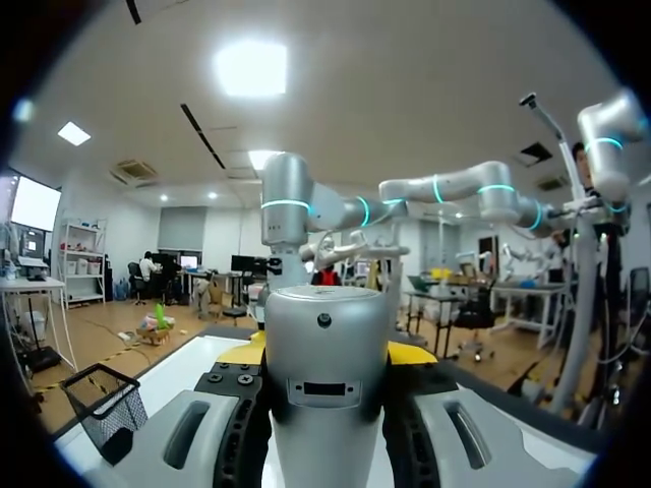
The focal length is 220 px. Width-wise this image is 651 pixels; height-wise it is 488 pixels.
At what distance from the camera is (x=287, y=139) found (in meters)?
2.56

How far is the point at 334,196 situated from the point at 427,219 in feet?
16.02

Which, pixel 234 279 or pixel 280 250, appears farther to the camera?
pixel 234 279

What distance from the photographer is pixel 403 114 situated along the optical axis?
1937 mm

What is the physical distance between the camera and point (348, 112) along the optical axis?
6.568 ft

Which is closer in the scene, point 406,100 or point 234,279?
point 406,100

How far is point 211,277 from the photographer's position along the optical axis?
3.85 m

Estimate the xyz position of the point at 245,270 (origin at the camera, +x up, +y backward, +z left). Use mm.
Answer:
(-395, -4123, 1721)

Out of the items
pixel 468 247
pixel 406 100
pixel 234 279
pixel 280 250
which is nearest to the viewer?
pixel 280 250

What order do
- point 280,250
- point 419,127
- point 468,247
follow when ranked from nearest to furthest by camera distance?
1. point 280,250
2. point 419,127
3. point 468,247

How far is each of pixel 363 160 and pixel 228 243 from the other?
11.138ft

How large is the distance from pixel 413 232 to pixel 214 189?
179.39 inches

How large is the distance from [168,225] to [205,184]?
67.97 inches

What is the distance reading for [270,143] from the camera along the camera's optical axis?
263.5cm

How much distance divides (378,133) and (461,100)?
1156mm

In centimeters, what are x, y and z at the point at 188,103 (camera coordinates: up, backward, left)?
(157.8, -149.9, 150.8)

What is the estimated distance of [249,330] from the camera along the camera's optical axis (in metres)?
0.65

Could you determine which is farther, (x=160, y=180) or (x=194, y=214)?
(x=194, y=214)

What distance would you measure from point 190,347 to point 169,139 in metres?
3.04

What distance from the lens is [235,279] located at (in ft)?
13.67

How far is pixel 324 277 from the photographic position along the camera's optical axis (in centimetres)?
431.7

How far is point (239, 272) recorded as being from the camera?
13.617 feet

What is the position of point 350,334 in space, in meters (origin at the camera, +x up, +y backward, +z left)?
(-0.029, -0.070, -0.007)
